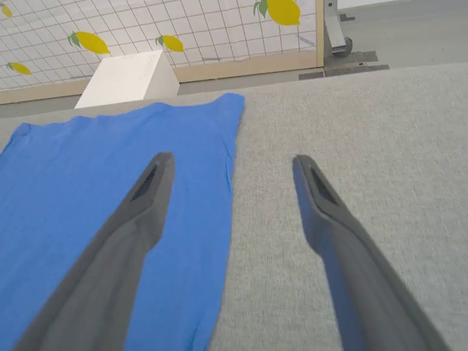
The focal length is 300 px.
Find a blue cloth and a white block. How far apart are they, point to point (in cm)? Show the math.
Blue cloth: at (70, 164), depth ≈ 38.2 cm
White block: at (133, 77), depth ≈ 87.5 cm
Gap in the image plane ≈ 21.1 cm
Depth gap = 87.5 - 38.2 = 49.3 cm
Distance = √(gap in the image plane² + depth gap²) = √(21.1² + 49.3²) = 53.6 cm
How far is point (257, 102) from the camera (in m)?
0.382
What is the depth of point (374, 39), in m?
0.915
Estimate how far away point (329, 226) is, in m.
0.086
